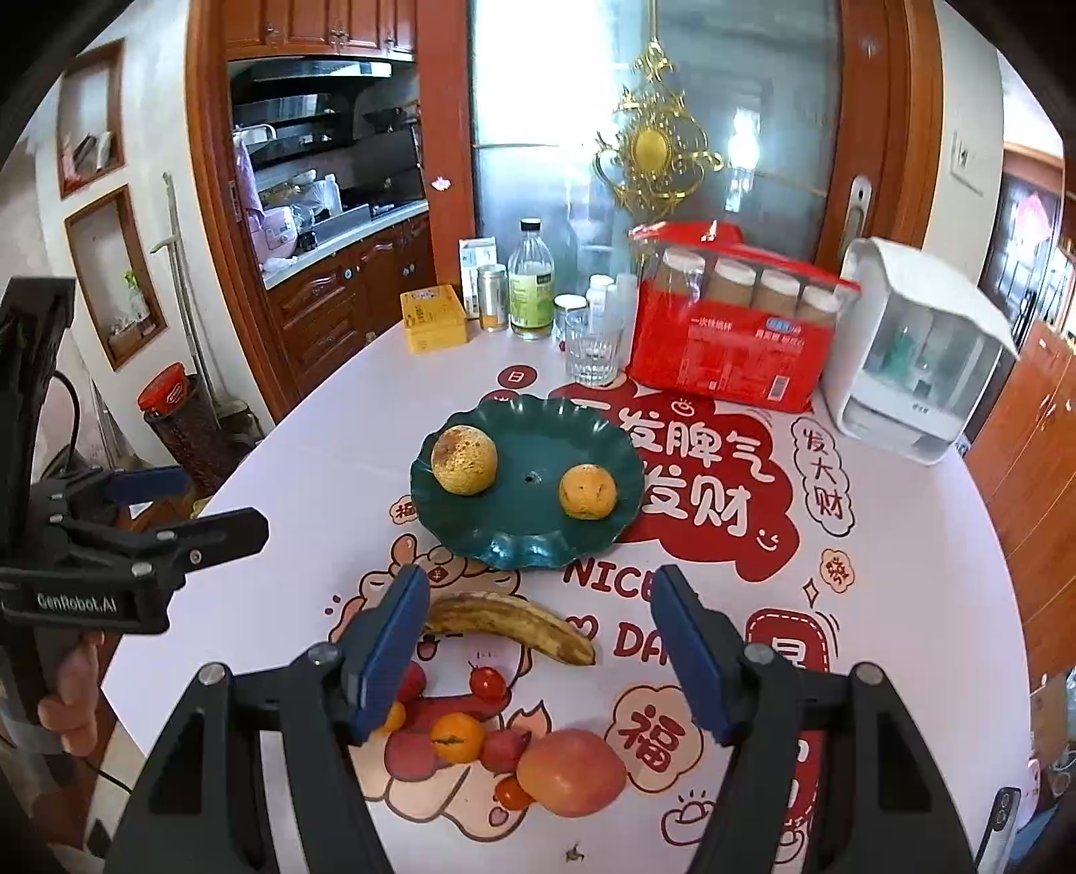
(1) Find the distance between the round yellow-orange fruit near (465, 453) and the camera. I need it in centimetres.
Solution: 39.0 centimetres
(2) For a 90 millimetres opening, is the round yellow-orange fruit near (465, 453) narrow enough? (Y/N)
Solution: Y
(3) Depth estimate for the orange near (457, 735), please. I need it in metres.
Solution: 0.232 metres
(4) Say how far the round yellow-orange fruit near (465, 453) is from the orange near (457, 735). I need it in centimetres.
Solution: 25.2 centimetres
